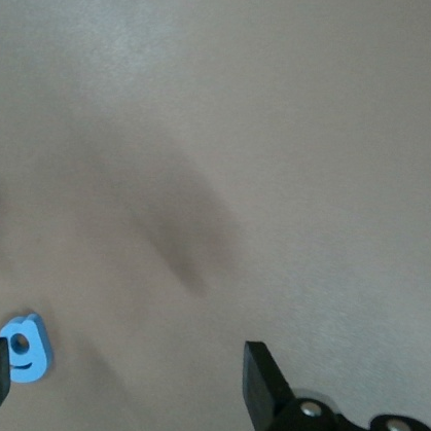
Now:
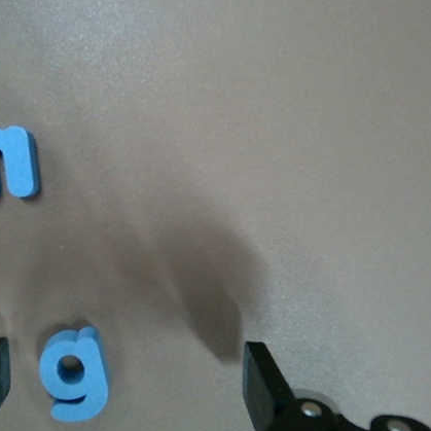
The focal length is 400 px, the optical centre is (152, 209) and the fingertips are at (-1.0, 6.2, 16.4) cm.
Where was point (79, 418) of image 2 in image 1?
[28, 379]
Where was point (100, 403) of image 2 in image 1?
[42, 369]
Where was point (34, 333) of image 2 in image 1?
out of view
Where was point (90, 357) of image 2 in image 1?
[31, 334]
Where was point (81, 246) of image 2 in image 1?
[24, 255]
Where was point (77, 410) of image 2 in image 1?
[26, 374]
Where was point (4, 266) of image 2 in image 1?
out of view
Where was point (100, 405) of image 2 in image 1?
[42, 370]
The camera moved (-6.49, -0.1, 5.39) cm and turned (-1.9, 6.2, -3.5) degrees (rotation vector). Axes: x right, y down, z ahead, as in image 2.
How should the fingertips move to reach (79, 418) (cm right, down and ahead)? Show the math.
Match in image 1: (28, 379)
Lens distortion: small
Without the rotation = (28, 379) rotated by (1.9, -6.2, 3.5) degrees = (-29, 361)
Shift in x = -29 - 79 = -108 px
Pixels from centre = -29 - 152 = -181 px
Depth = (focal length * move right - pixels from centre * move ahead) / shift = (400 * (-6.49) - (-181) * 5.39) / (-108) = (-2596 - (-975.59)) / (-108) = -1620.41 / (-108) = 15.0 cm
Right of the camera = (x - centre x) * depth / focal length = (79 - 152) * 15.0 / 400 = -2.7 cm
Down from the camera = (y - centre y) * depth / focal length = (418 - 209) * 15.0 / 400 = 7.8 cm
Offset = (right, down, depth) - fingertips = (-2.7, 7.8, 15.0) - (-1.0, 6.2, 16.4) = (-1.7, 1.6, -1.4) cm
Between the fingers? maybe
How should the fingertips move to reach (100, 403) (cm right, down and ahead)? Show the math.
Match in image 1: (42, 369)
Lens distortion: small
Without the rotation = (42, 369) rotated by (1.9, -6.2, 3.5) degrees = (-14, 351)
Shift in x = -14 - 100 = -114 px
Pixels from centre = -14 - 152 = -166 px
Depth = (focal length * move right - pixels from centre * move ahead) / shift = (400 * (-6.49) - (-166) * 5.39) / (-114) = (-2596 - (-894.74)) / (-114) = -1701.26 / (-114) = 14.9 cm
Right of the camera = (x - centre x) * depth / focal length = (100 - 152) * 14.9 / 400 = -1.9 cm
Down from the camera = (y - centre y) * depth / focal length = (403 - 209) * 14.9 / 400 = 7.2 cm
Offset = (right, down, depth) - fingertips = (-1.9, 7.2, 14.9) - (-1.0, 6.2, 16.4) = (-0.9, 1.0, -1.5) cm
Between the fingers? yes
